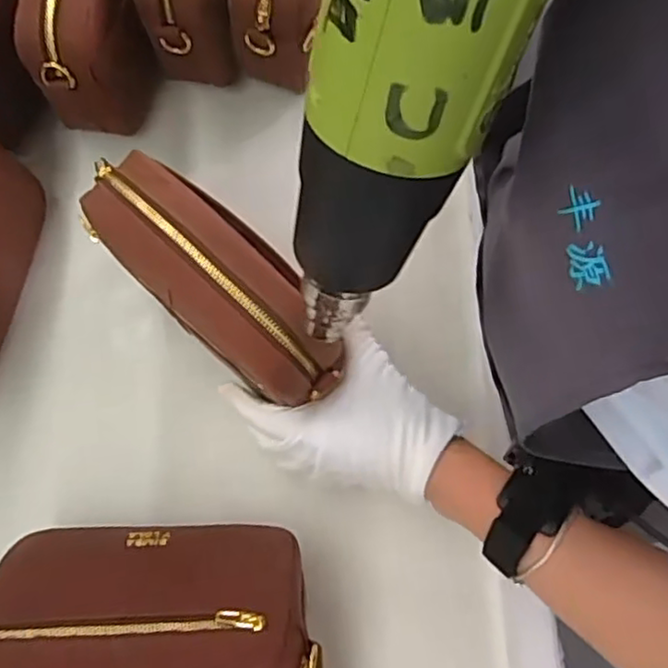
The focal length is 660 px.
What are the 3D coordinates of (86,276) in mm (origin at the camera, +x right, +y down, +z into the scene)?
(-192, -45, 511)

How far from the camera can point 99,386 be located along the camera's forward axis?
491mm

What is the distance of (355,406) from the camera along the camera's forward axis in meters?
0.409

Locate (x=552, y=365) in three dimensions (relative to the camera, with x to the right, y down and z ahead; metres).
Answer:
(0.085, 0.012, 0.260)

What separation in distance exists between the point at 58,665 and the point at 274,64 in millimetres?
416

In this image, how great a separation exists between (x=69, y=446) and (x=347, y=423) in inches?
8.59

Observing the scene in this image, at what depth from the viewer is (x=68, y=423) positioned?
488 mm

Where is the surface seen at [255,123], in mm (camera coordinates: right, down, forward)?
(-67, -179, 558)

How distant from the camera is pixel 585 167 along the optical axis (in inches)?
9.35

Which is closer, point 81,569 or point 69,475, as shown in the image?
point 81,569

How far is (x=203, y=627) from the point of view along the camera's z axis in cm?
36.2

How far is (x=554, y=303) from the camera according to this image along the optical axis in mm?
255

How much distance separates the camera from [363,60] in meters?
0.217

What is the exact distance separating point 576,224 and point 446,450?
19.8 centimetres

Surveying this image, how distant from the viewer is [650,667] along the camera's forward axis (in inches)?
13.03

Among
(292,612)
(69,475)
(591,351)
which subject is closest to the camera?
(591,351)

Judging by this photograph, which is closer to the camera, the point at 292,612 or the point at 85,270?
the point at 292,612

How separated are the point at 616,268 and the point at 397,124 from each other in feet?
0.292

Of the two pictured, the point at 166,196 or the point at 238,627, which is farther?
the point at 166,196

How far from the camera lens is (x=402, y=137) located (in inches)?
9.14

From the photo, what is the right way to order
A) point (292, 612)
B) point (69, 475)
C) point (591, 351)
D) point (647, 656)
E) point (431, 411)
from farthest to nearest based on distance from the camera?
point (69, 475)
point (431, 411)
point (292, 612)
point (647, 656)
point (591, 351)

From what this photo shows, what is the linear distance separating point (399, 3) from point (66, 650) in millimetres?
348

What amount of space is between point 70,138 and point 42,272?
11.0 cm
